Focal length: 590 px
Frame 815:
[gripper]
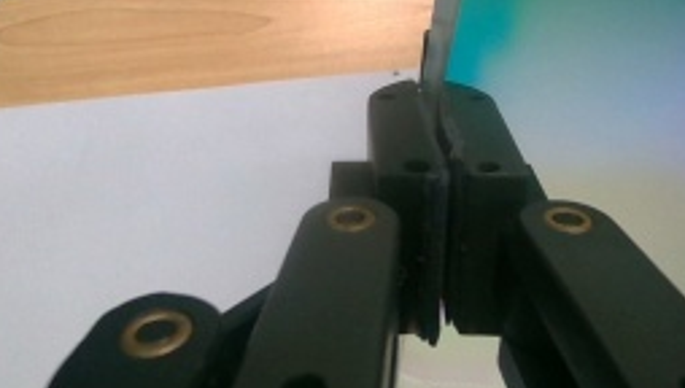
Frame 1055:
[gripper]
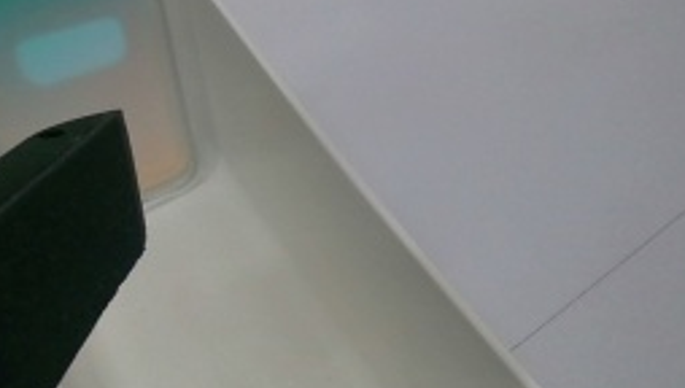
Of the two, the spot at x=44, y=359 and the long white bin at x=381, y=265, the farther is the long white bin at x=381, y=265.
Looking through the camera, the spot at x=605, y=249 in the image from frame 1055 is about 28.1 cm away.
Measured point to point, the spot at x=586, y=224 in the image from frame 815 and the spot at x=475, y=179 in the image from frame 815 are 1.6 cm apart.
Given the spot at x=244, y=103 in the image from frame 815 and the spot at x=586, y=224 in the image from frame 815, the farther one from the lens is the spot at x=244, y=103 in the image from frame 815.
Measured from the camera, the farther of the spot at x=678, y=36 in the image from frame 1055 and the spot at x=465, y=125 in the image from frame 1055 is the spot at x=678, y=36 in the image from frame 1055.
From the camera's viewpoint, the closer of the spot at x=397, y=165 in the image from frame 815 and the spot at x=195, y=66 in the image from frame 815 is the spot at x=397, y=165 in the image from frame 815.
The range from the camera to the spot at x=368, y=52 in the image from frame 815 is 30.8 cm.
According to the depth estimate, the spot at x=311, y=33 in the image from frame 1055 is 35.6 cm from the camera.
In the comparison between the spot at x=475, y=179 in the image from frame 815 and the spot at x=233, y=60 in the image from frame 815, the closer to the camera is the spot at x=475, y=179 in the image from frame 815.
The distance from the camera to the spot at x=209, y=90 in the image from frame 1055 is 26.0 cm.
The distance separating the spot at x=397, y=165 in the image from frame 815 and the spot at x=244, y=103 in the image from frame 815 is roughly 18.7 cm.
